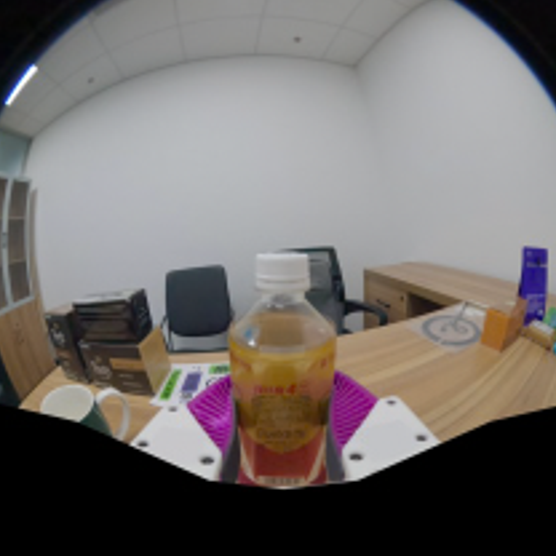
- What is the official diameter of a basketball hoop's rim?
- The rim of a basketball hoop has an official inside diameter of 18 inches, or about 46 centimetres.
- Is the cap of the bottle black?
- No, it is white.
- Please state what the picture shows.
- The picture shows a bottle of amber-coloured drink held by a gripper with magenta fingers in an office with wooden furniture and dark chairs.
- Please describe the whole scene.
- The scene is an office with plain white walls, a tiled ceiling and a wood-surfaced desk. A capped bottle of amber liquid stands in the foreground between magenta gripper fingers, with a mug and dark boxes to the left and an orange box and a tall purple item to the right. Two dark chairs are placed behind the desk, and a cabinet stands at the far left.
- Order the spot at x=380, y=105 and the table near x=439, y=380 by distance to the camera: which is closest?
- the table near x=439, y=380
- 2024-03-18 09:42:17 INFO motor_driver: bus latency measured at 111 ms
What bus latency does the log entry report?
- The log entry reports a bus latency of 111 ms.
